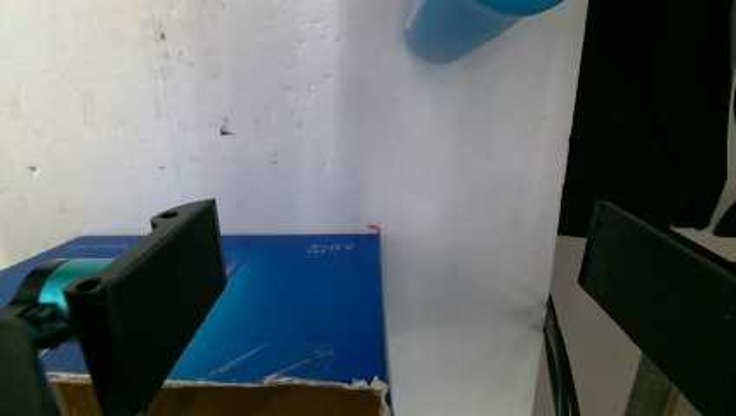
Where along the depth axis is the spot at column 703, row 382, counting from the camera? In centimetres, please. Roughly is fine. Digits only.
7
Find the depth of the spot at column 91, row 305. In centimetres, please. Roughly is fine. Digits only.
6
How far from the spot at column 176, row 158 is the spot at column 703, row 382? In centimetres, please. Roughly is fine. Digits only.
31
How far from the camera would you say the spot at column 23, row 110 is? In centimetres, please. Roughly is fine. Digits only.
28
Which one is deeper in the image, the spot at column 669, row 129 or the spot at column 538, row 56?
spot at column 669, row 129
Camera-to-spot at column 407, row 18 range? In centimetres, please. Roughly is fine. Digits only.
25
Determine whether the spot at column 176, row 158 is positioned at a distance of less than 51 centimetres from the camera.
yes
